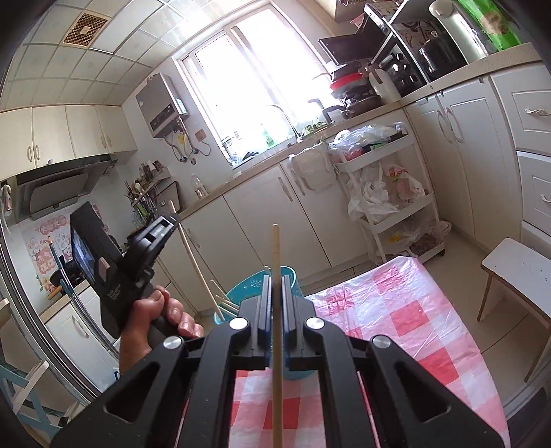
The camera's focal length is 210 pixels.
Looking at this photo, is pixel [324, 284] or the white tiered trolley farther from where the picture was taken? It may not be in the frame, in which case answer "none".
pixel [324, 284]
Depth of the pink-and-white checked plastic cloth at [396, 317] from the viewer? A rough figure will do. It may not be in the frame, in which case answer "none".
29 centimetres
